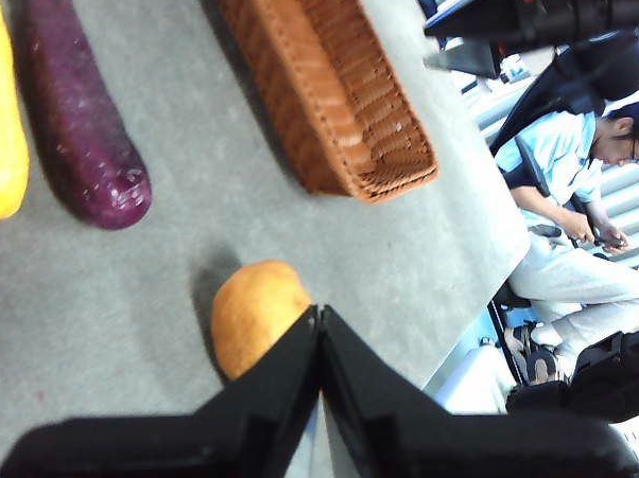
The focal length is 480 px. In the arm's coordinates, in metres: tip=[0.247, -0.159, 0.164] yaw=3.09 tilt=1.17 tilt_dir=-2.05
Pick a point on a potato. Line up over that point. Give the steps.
Potato: at (253, 308)
Going straight down, the gripper lands at: (88, 424)
Error right in the image ≈ 0.053 m
Error up in the image ≈ 0.059 m
Image right, in the arm's axes = (cos(yaw), sin(yaw)) = (cos(3.09), sin(3.09)) = (-0.999, 0.052)
Image up, in the arm's axes = (-sin(yaw), cos(yaw)) = (-0.052, -0.999)
Move = error right · image right + error up · image up = 0.053 · (-0.999, 0.052) + 0.059 · (-0.052, -0.999) = (-0.056, -0.056) m
Target = tip + move = (0.247, -0.159) + (-0.056, -0.056) = (0.191, -0.215) m
Length of the move = √((-0.056)² + (-0.056)²) = 0.079 m
Already lined up (within 0.02 m)? 0.079 ≥ 0.02, so no
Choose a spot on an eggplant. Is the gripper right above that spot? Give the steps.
Eggplant: at (79, 118)
Going straight down, the gripper lands at: (88, 424)
Error right in the image ≈ -0.057 m
Error up in the image ≈ 0.125 m
Image right, in the arm's axes = (cos(yaw), sin(yaw)) = (cos(3.09), sin(3.09)) = (-0.999, 0.052)
Image up, in the arm's axes = (-sin(yaw), cos(yaw)) = (-0.052, -0.999)
Move = error right · image right + error up · image up = -0.057 · (-0.999, 0.052) + 0.125 · (-0.052, -0.999) = (0.050, -0.128) m
Target = tip + move = (0.247, -0.159) + (0.050, -0.128) = (0.297, -0.287) m
Length of the move = √(0.050² + (-0.128)²) = 0.137 m
Lined up (within 0.02 m)? 0.137 ≥ 0.02, so no
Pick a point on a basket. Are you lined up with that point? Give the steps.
Basket: at (332, 96)
Going straight down, the gripper lands at: (88, 424)
Error right in the image ≈ 0.144 m
Error up in the image ≈ 0.332 m
Image right, in the arm's axes = (cos(yaw), sin(yaw)) = (cos(3.09), sin(3.09)) = (-0.999, 0.052)
Image up, in the arm's axes = (-sin(yaw), cos(yaw)) = (-0.052, -0.999)
Move = error right · image right + error up · image up = 0.144 · (-0.999, 0.052) + 0.332 · (-0.052, -0.999) = (-0.161, -0.324) m
Target = tip + move = (0.247, -0.159) + (-0.161, -0.324) = (0.086, -0.483) m
Length of the move = √((-0.161)² + (-0.324)²) = 0.362 m
Lined up (within 0.02 m)? 0.362 ≥ 0.02, so no
